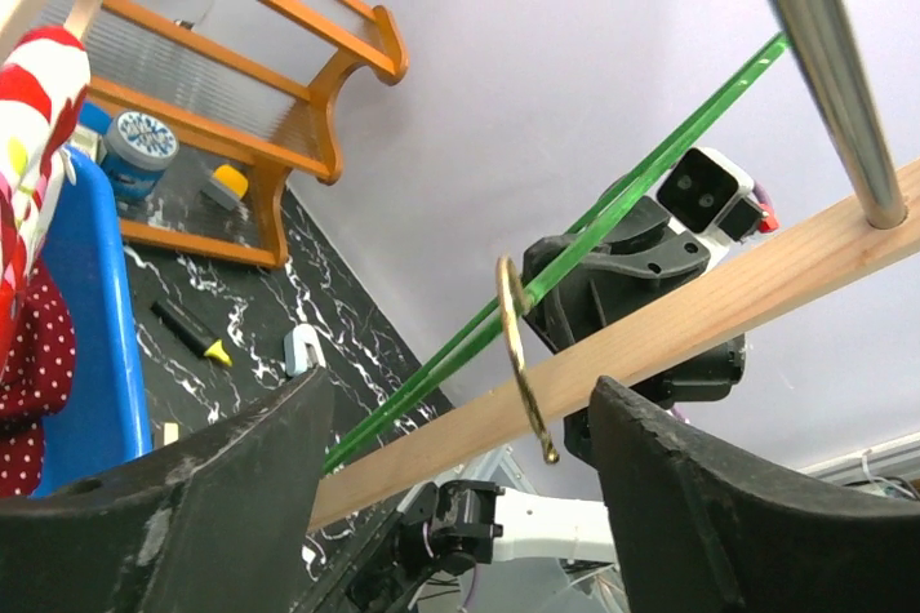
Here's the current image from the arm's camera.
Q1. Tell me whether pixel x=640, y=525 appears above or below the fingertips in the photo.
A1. below

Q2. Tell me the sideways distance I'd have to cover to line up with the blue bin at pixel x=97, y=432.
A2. 26 cm to the left

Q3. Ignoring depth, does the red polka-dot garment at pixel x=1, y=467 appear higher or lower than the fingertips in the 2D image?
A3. lower

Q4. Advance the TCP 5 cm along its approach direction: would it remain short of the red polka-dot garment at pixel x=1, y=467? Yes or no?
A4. yes

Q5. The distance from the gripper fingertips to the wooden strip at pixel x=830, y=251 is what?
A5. 14 cm

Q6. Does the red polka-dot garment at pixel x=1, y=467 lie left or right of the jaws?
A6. left

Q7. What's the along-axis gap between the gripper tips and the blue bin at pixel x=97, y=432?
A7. 11 cm

